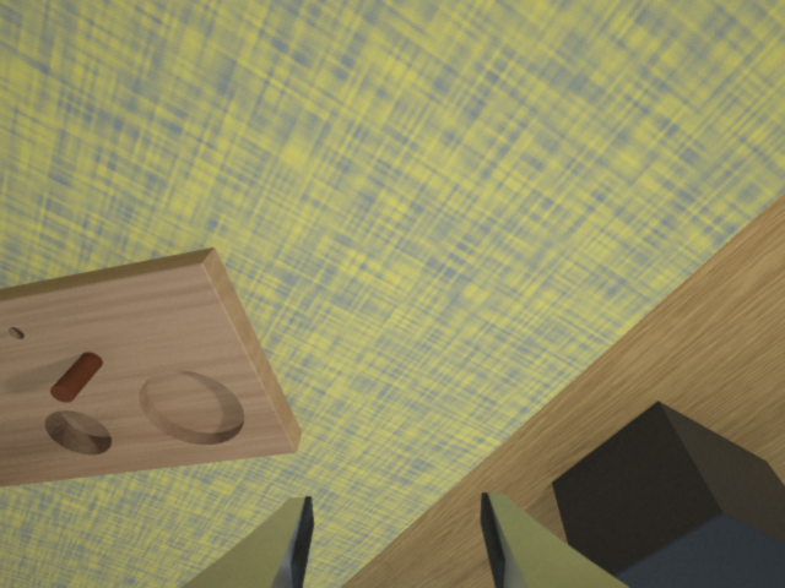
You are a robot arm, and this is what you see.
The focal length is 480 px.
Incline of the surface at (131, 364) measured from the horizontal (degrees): 0°
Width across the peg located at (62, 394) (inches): 0.4 inches
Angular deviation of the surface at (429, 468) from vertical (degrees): 90°
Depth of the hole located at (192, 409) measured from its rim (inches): 0.3 inches
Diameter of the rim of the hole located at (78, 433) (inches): 1.3 inches
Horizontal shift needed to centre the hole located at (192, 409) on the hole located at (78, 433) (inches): 2.5 inches
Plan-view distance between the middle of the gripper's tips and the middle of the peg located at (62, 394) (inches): 5.5 inches
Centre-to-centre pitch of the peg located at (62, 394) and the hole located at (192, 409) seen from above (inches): 1.9 inches
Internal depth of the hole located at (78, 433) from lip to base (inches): 0.5 inches
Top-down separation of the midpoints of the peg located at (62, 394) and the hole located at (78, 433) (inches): 2.1 inches
